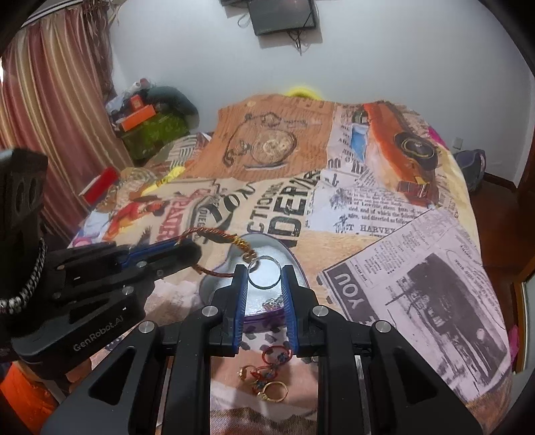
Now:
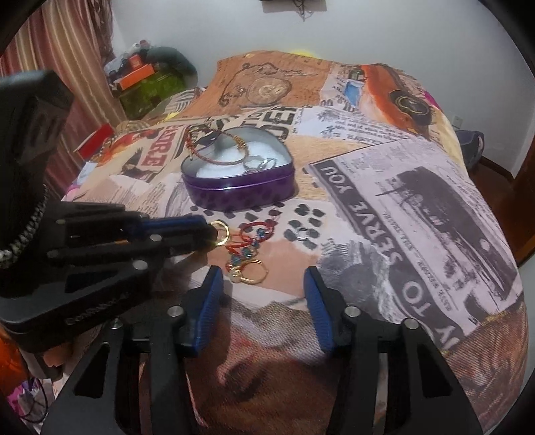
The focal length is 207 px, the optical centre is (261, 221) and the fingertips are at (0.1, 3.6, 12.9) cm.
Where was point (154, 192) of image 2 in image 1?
[173, 303]
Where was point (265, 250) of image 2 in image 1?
[285, 372]
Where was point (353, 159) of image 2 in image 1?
[366, 259]
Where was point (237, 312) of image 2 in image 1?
[266, 425]
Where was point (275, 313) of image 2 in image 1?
[295, 424]
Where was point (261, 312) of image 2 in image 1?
[284, 423]
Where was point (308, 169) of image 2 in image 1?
[322, 278]
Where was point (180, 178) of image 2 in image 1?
[196, 291]
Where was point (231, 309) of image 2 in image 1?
[261, 422]
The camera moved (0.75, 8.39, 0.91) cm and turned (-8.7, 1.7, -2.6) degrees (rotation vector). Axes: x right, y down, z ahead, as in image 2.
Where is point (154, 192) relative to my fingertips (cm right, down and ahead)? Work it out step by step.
Same point in image 1: (173, 303)
Lens distortion: too large to triangulate
Estimated depth ~ 19.5 cm
Right of the camera ~ -11.2 cm
Down from the camera ~ -3.0 cm
From the fingertips = (right, down, depth) - fingertips = (-11.2, -3.0, 19.5) - (0.1, 3.6, 12.9) = (-11.3, -6.6, 6.6) cm
Would the fingertips close on that exact spot? no
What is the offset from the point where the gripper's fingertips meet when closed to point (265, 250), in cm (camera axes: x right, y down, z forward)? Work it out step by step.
Same point in image 1: (285, 372)
Lens distortion: too large to triangulate
Estimated depth ~ 14.7 cm
Right of the camera = (x - centre x) * depth / focal length = (265 - 261) * 14.7 / 207 = 0.3 cm
Down from the camera = (y - centre y) * depth / focal length = (250 - 221) * 14.7 / 207 = 2.1 cm
From the fingertips = (right, down, depth) - fingertips = (0.3, 2.1, 14.7) - (0.1, 3.6, 12.9) = (0.2, -1.5, 1.8) cm
Would the fingertips close on that exact spot? no
